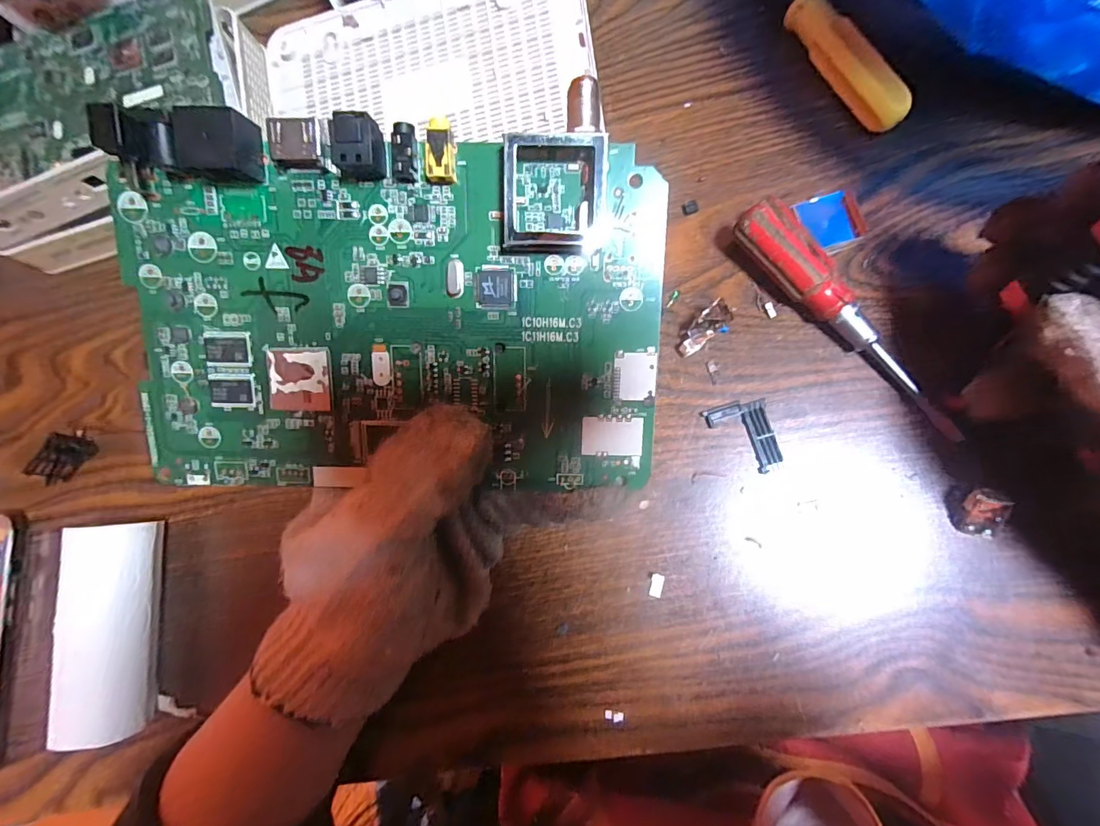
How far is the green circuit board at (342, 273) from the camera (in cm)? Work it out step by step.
Edges: (121, 273), (665, 276)
Actual size parallel to the image plane ≈ 16.2 cm
Size in the image = √((665 − 121)² + (276 − 273)²) = 544 px
Focal length ≈ 470 px
Depth = focal length × actual size ÷ size in the image = 470 × 16.2 ÷ 544 = 14.0 cm
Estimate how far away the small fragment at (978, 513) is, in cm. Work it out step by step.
Edges: (944, 507), (1013, 507)
Actual size parallel to the image plane ≈ 3.0 cm
Size in the image = 1013 − 944 = 69 px
Depth = focal length × actual size ÷ size in the image = 470 × 3.0 ÷ 69 = 20.4 cm
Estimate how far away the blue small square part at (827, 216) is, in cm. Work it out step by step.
Edges: (801, 224), (856, 201)
Actual size parallel to the image plane ≈ 3.0 cm
Size in the image = √((856 − 801)² + (224 − 201)²) = 60 px
Depth = focal length × actual size ÷ size in the image = 470 × 3.0 ÷ 60 = 23.5 cm
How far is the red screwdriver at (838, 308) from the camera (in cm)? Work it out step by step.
Edges: (750, 208), (963, 438)
Actual size parallel to the image plane ≈ 15.0 cm
Size in the image = √((963 − 750)² + (438 − 208)²) = 313 px
Depth = focal length × actual size ÷ size in the image = 470 × 15.0 ÷ 313 = 22.5 cm
